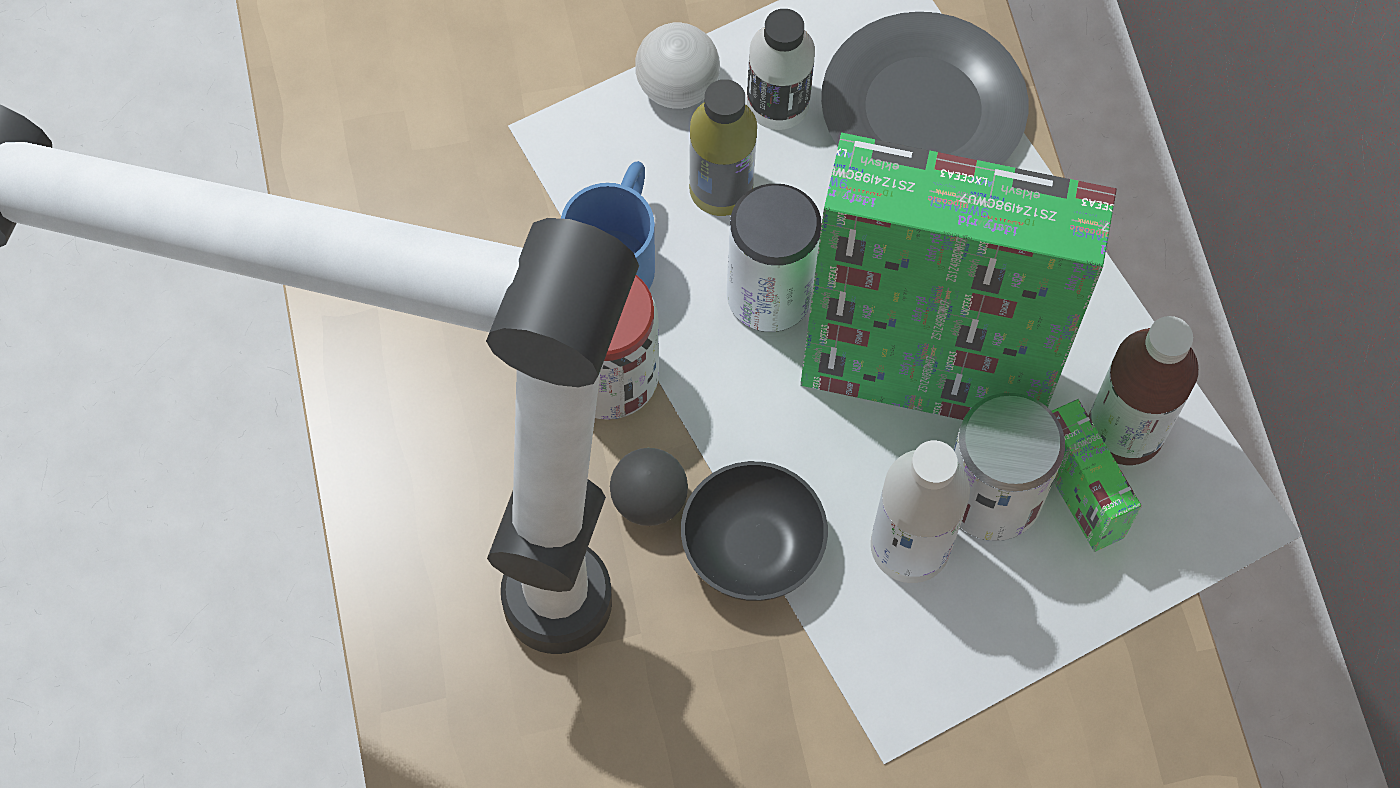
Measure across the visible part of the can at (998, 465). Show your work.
Physical size ≈ 7.2 cm
Endpoints: (954, 446), (1050, 487)
Size in pixels = sqrt((1050 - 954)^2 + (487 - 446)^2) = 104 px
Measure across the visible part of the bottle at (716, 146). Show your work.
Physical size ≈ 4.8 cm
Endpoints: (690, 146), (755, 148)
Size in pixels = sqrt((755 - 690)^2 + (148 - 146)^2) = 65 px
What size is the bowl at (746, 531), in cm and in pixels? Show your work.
Physical size ≈ 10.5 cm
Endpoints: (681, 531), (827, 531)
Size in pixels = 827 - 681 = 146 px
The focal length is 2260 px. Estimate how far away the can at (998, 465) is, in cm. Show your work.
Distance = focal length * physical size / size in pixels = 2260 * 7.2 / 104 = 156.5 cm
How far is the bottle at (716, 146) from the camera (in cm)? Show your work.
Distance = focal length * physical size / size in pixels = 2260 * 4.8 / 65 = 166.9 cm
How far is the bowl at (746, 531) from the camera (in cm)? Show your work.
Distance = focal length * physical size / size in pixels = 2260 * 10.5 / 146 = 162.5 cm
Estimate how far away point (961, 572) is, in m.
1.645
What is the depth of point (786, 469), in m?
1.640
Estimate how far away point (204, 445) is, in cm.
237.4
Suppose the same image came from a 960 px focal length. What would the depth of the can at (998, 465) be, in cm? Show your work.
Distance = focal length * physical size / size in pixels = 960 * 7.2 / 104 = 66.5 cm
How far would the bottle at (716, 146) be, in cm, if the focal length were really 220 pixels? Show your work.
Distance = focal length * physical size / size in pixels = 220 * 4.8 / 65 = 16.2 cm
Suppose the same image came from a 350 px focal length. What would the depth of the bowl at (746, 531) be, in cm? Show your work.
Distance = focal length * physical size / size in pixels = 350 * 10.5 / 146 = 25.2 cm
